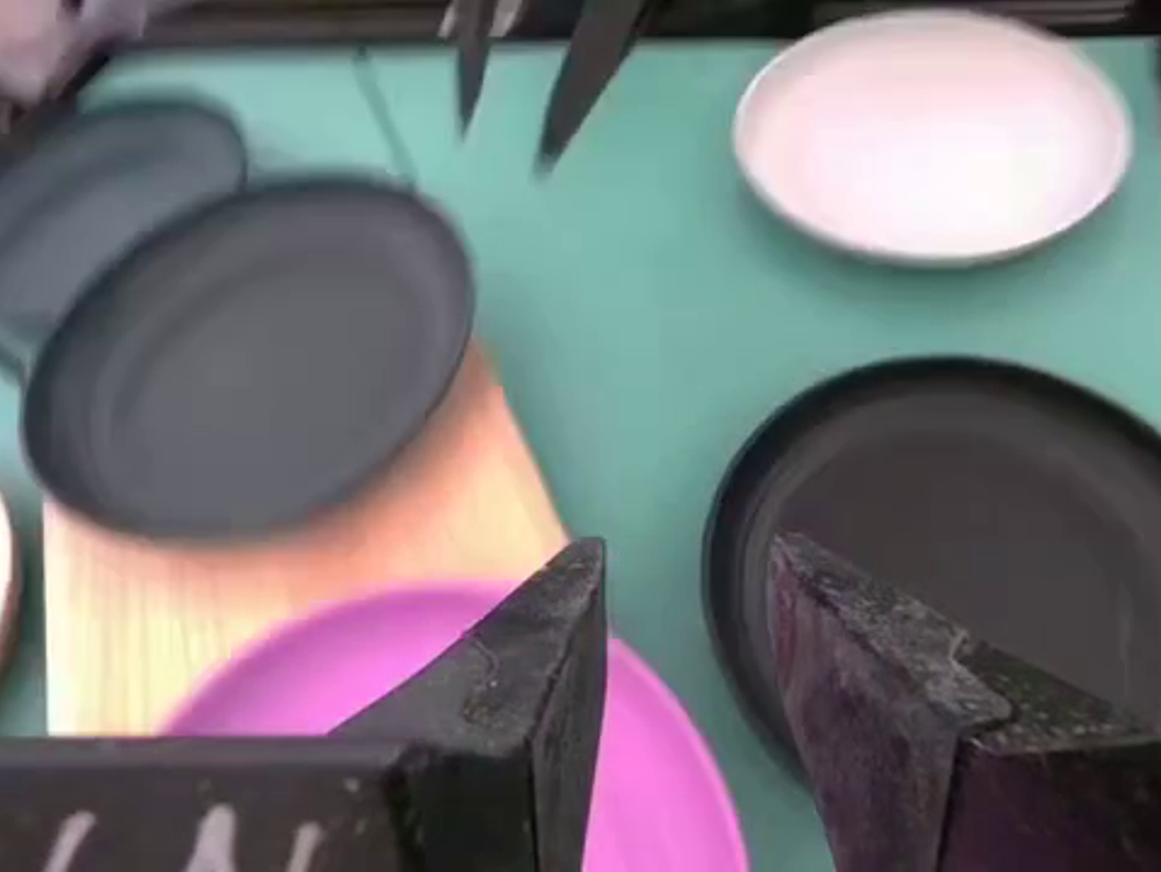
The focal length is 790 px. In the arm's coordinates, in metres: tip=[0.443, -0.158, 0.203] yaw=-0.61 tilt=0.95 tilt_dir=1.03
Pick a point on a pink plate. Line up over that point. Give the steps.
Pink plate: pixel (324, 666)
Going straight down, the gripper lands at: (709, 776)
Error right in the image ≈ -0.125 m
Error up in the image ≈ 0.039 m
Image right, in the arm's axes = (cos(yaw), sin(yaw)) = (cos(-0.61), sin(-0.61)) = (0.820, -0.573)
Image up, in the arm's axes = (-sin(yaw), cos(yaw)) = (0.573, 0.820)
Move = error right * image right + error up * image up = -0.125 * (0.820, -0.573) + 0.039 * (0.573, 0.820) = (-0.080, 0.104) m
New position = tip + move = (0.443, -0.158) + (-0.080, 0.104) = (0.363, -0.054) m
Length of the move = sqrt((-0.080)^2 + 0.104^2) = 0.131 m
Lined up before moving (within 0.02 m)? 0.131 >= 0.02, so no
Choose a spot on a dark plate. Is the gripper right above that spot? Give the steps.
Dark plate: pixel (244, 372)
Going straight down, the gripper lands at: (709, 776)
Error right in the image ≈ -0.192 m
Error up in the image ≈ 0.171 m
Image right, in the arm's axes = (cos(yaw), sin(yaw)) = (cos(-0.61), sin(-0.61)) = (0.820, -0.573)
Image up, in the arm's axes = (-sin(yaw), cos(yaw)) = (0.573, 0.820)
Move = error right * image right + error up * image up = -0.192 * (0.820, -0.573) + 0.171 * (0.573, 0.820) = (-0.059, 0.250) m
New position = tip + move = (0.443, -0.158) + (-0.059, 0.250) = (0.384, 0.092) m
Length of the move = sqrt((-0.059)^2 + 0.250^2) = 0.257 m
Lined up (within 0.02 m)? 0.257 >= 0.02, so no
